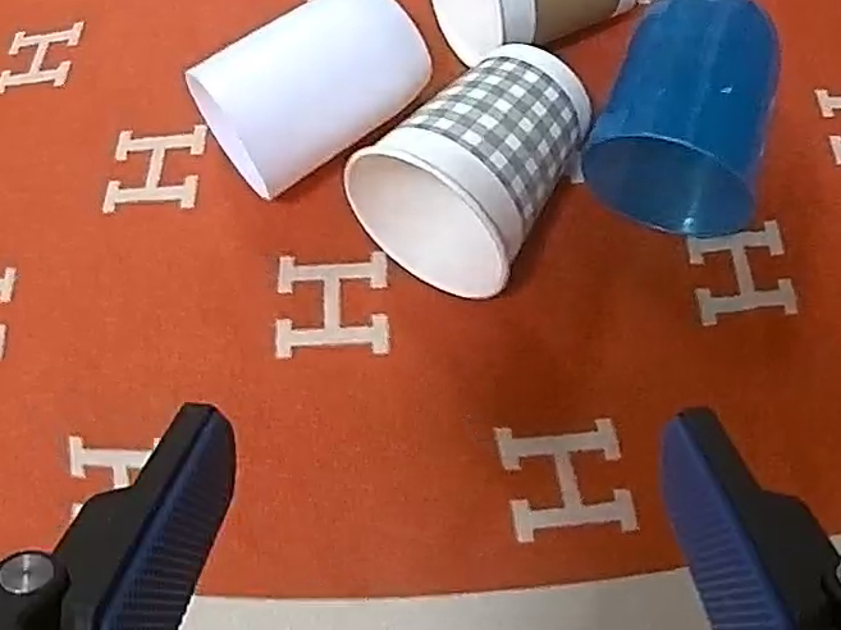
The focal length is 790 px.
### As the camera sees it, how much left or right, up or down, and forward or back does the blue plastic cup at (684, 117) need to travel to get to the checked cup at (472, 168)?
8.6 centimetres to the left, 2.2 centimetres down, 1.9 centimetres back.

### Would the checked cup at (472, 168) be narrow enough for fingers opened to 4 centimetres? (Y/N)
N.

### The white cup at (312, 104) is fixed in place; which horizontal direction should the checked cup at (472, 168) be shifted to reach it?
Left.

